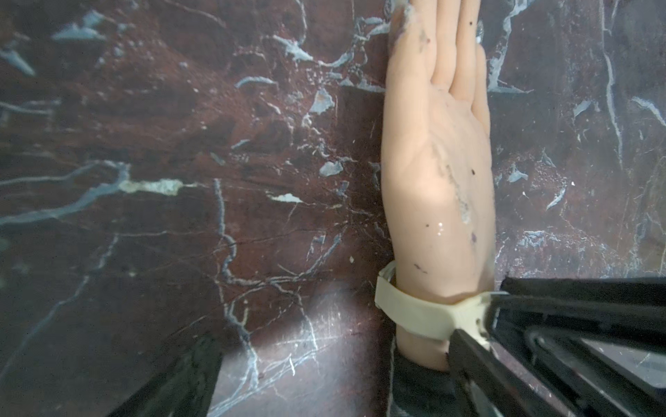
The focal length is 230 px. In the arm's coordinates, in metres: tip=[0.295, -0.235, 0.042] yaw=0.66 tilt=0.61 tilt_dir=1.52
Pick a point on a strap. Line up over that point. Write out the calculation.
Strap: at (426, 319)
Where the gripper would land: (309, 311)
Gap right in the image: about 0.038 m
Gap up in the image: about 0.006 m (measured parallel to the ground, though from here the point appears below the landing spot)
Image right, in the arm's axes = (cos(yaw), sin(yaw)) = (cos(0.66), sin(0.66)) = (0.790, 0.613)
Image up, in the arm's axes = (-sin(yaw), cos(yaw)) = (-0.613, 0.790)
Move = gap right * image right + gap up * image up = 0.038 * (0.790, 0.613) + 0.006 * (-0.613, 0.790) = (0.026, 0.028) m
Target = tip + move = (0.295, -0.235) + (0.026, 0.028) = (0.321, -0.207) m
Distance to move = sqrt(0.026^2 + 0.028^2) = 0.038 m
Already lined up (within 0.02 m)? 0.038 >= 0.02, so no
